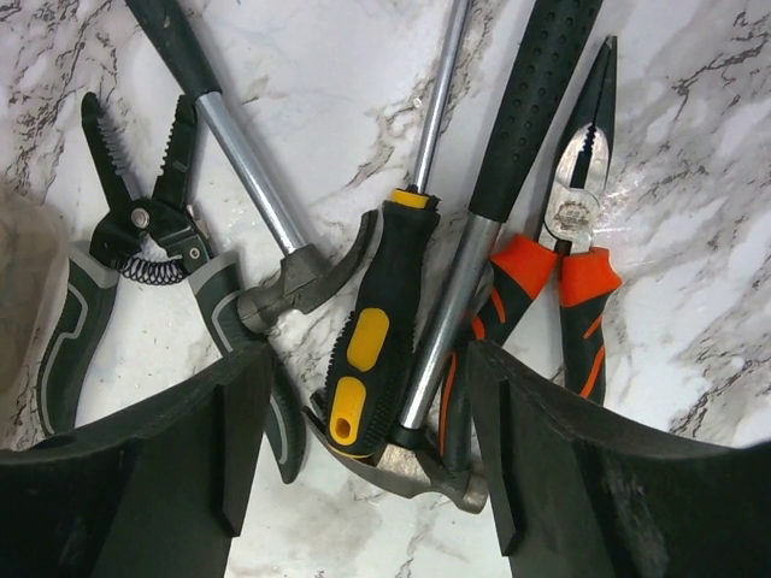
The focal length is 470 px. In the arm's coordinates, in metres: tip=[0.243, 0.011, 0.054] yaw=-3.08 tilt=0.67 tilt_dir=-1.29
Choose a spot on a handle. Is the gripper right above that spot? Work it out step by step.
Handle: pixel (560, 24)
Going straight down, the gripper lands at: (380, 336)
Error right in the image ≈ 0.056 m
Error up in the image ≈ 0.100 m
Image right, in the arm's axes = (cos(yaw), sin(yaw)) = (cos(-3.08), sin(-3.08)) = (-0.998, -0.062)
Image up, in the arm's axes = (-sin(yaw), cos(yaw)) = (0.062, -0.998)
Move = error right × image right + error up × image up = 0.056 × (-0.998, -0.062) + 0.100 × (0.062, -0.998) = (-0.050, -0.103) m
New position = tip + move = (0.243, 0.011) + (-0.050, -0.103) = (0.193, -0.092) m
Length of the move = √((-0.050)² + (-0.103)²) = 0.114 m
Lined up (within 0.02 m)? 0.114 ≥ 0.02, so no
